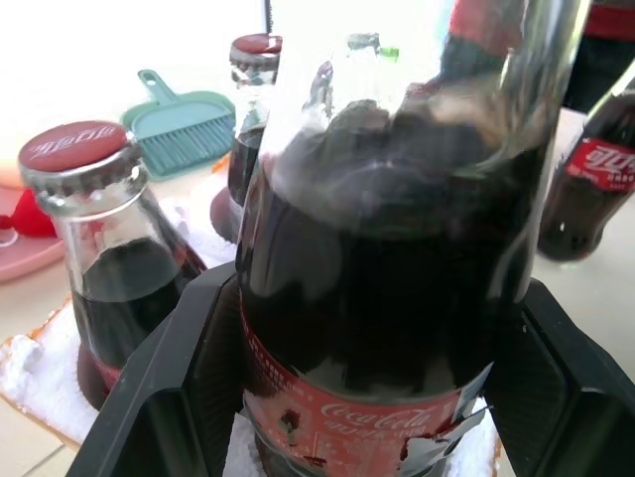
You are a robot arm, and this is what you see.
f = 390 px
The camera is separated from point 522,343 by 6.8 cm.
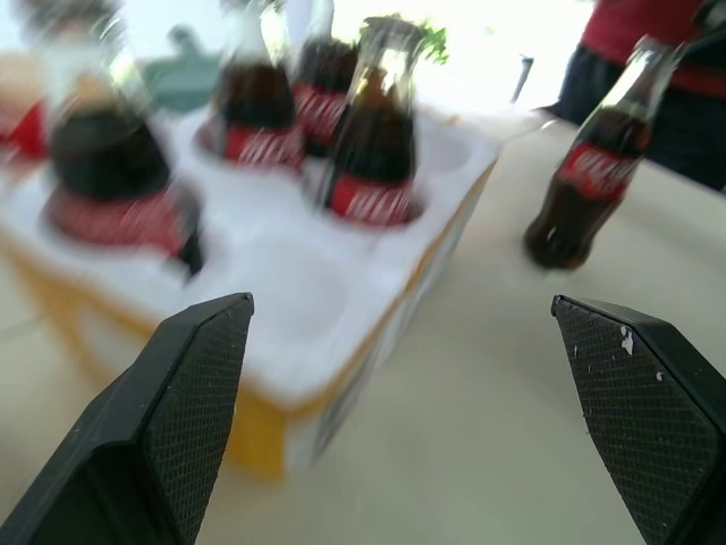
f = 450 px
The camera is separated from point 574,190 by 34.3 cm.
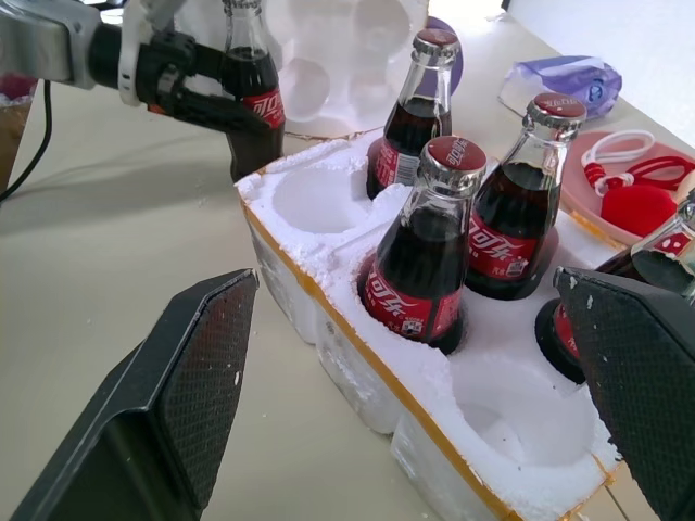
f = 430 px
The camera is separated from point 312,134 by 49.2 cm.
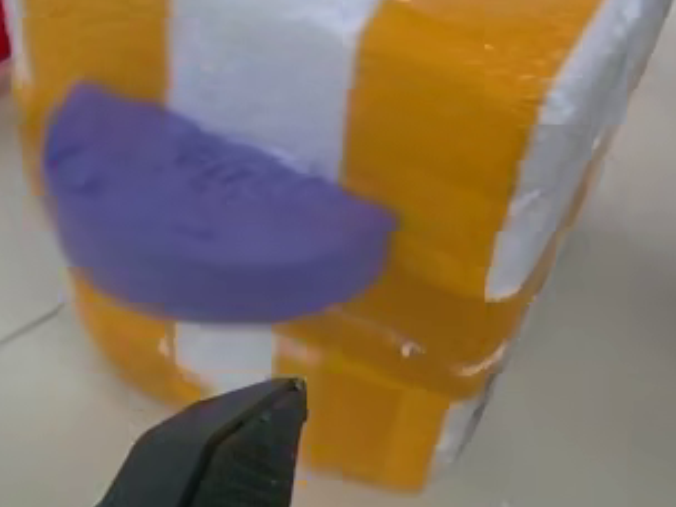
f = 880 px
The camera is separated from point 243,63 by 23.5 cm.
